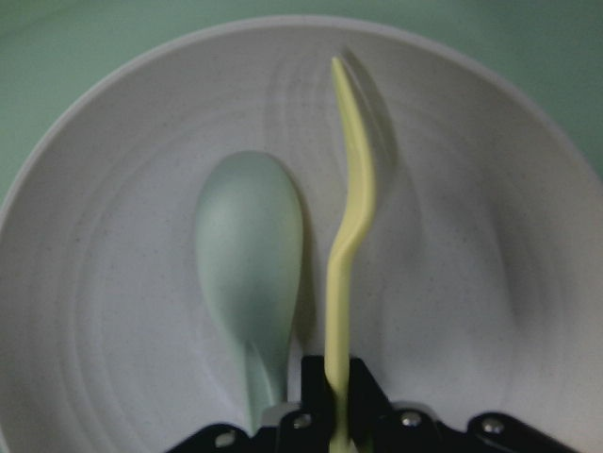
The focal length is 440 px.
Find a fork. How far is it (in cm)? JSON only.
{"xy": [348, 237], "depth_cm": 14.6}
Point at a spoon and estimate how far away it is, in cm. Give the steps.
Position in the image: (250, 245)
Opposite edges: (249, 151), (249, 419)
Span in pixels = 419 - 151 = 268 px
Physical span ≈ 9.7 cm
Depth = focal length * physical span / span in pixels = 440 * 9.7 / 268 = 15.9 cm
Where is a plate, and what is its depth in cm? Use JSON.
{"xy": [490, 284], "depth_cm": 14.7}
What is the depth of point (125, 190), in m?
0.149
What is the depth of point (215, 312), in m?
0.153
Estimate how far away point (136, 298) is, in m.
0.158
